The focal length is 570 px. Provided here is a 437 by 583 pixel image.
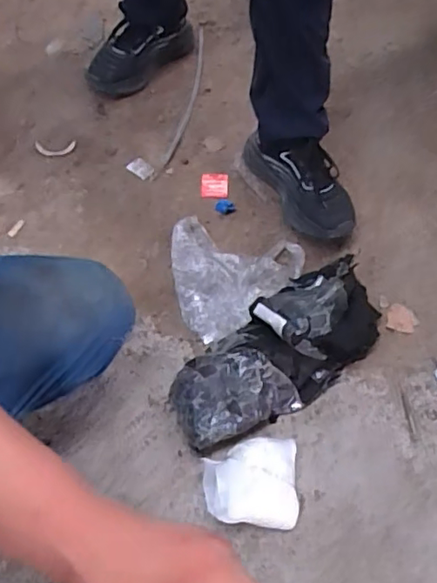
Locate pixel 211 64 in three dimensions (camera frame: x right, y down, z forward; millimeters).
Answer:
(-12, -445, 1104)

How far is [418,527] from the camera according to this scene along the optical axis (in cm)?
74.6

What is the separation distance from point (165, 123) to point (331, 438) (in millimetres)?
630

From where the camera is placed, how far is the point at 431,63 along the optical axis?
3.917ft

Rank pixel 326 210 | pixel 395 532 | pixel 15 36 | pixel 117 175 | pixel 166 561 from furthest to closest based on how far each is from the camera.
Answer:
pixel 15 36 > pixel 117 175 > pixel 326 210 > pixel 395 532 > pixel 166 561

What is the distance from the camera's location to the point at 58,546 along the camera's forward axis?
315 millimetres

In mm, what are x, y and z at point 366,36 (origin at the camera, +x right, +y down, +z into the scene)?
(328, -563, 1233)

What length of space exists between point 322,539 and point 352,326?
27.5cm

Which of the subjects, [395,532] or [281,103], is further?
[281,103]

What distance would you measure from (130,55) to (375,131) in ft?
1.588

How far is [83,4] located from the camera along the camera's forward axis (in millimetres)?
1202

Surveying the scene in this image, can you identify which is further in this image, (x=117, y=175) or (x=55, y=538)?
(x=117, y=175)

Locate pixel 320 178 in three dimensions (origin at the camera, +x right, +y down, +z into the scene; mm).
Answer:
(166, -183, 916)

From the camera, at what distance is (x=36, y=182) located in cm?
98.3

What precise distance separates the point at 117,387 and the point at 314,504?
0.997 ft

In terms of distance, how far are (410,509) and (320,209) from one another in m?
0.450

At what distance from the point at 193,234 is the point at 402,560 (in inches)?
21.41

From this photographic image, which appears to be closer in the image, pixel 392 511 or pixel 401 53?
pixel 392 511

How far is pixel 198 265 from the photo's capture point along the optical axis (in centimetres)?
90.6

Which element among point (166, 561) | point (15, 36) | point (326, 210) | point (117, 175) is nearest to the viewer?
point (166, 561)

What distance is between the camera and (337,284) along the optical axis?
0.789 metres

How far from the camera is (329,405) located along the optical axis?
0.806 m

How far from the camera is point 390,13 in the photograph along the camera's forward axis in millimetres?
1297
